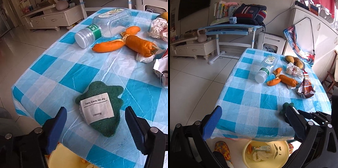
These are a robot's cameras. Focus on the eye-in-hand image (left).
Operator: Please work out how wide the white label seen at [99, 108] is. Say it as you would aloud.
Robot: four centimetres
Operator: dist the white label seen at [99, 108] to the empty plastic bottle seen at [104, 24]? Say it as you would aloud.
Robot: eighteen centimetres
